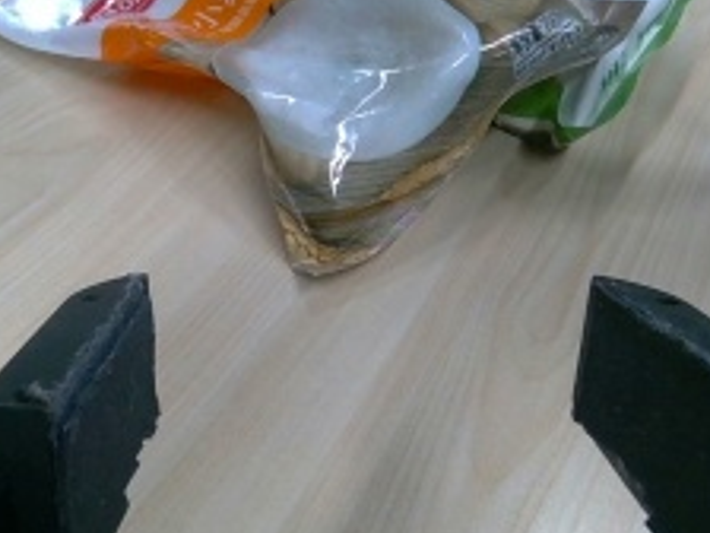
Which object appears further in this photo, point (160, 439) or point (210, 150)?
point (210, 150)

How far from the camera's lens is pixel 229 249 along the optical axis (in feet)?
0.702

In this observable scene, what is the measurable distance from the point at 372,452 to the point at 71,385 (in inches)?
4.56

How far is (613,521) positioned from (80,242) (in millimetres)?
168

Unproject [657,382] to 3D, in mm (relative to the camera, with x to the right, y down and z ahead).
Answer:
(37, 14, 87)

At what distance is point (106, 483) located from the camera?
7.8 cm

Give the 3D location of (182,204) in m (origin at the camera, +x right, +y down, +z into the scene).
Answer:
(-0.057, -0.020, 0.225)

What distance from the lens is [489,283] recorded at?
0.220 meters

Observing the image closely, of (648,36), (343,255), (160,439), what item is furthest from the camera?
(648,36)

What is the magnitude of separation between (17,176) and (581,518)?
0.199 metres

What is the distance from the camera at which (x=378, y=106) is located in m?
0.216

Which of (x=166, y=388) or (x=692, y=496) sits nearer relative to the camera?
(x=692, y=496)

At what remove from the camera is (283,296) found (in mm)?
205

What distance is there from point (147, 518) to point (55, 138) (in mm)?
145

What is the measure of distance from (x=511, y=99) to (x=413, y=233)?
68mm

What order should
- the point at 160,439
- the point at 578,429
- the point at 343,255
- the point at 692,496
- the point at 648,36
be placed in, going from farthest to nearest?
the point at 648,36, the point at 343,255, the point at 578,429, the point at 160,439, the point at 692,496

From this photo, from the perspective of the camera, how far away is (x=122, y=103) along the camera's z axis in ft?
0.839

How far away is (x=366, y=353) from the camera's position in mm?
195

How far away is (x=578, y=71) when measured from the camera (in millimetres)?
246

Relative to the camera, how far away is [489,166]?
260 mm

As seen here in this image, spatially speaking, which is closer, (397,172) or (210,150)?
(397,172)

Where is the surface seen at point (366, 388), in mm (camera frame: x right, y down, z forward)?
(3, 33, 187)

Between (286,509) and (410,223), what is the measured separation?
10.5cm
